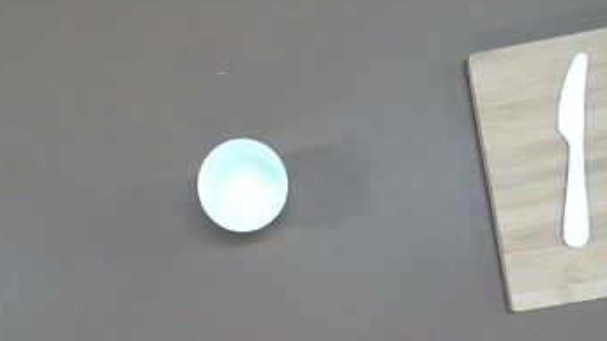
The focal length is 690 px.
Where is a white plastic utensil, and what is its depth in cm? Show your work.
Location: (570, 108)
Edge pixels: (573, 60), (573, 246)
Size in the image = 246 - 60 = 186 px
Physical size ≈ 16.6 cm
Depth = focal length × physical size / size in the image = 690 × 16.6 / 186 = 61.6 cm
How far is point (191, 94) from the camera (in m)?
0.651
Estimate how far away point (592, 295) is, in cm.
61.7
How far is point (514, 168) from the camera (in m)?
0.618
